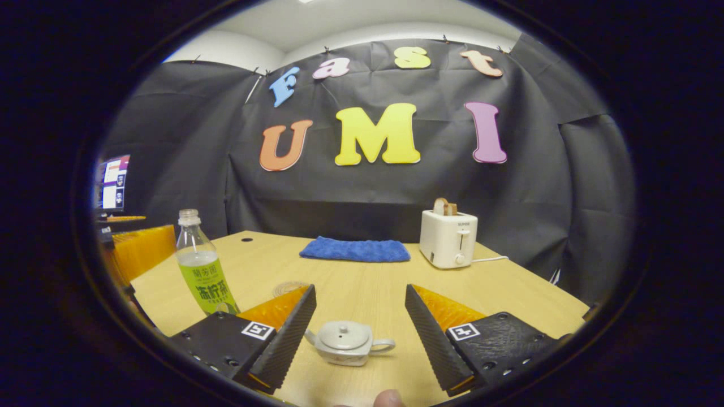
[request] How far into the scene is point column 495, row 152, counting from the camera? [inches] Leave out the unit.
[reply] 20.3
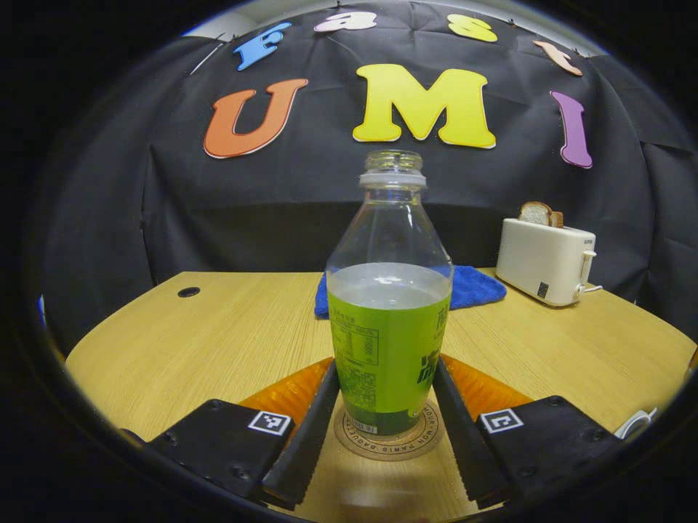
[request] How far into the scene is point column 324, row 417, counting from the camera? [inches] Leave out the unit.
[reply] 3.4
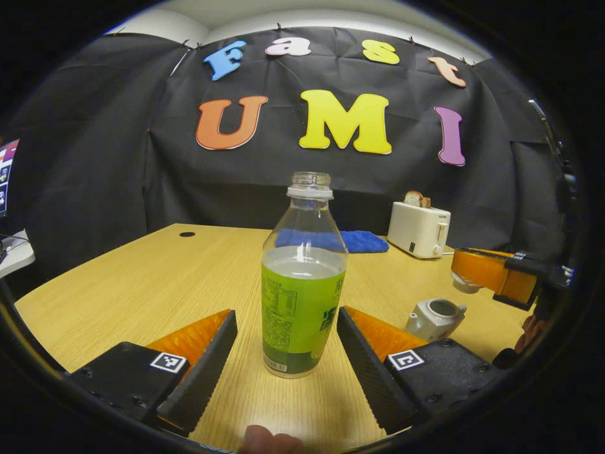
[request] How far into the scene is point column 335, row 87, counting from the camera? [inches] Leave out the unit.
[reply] 22.5
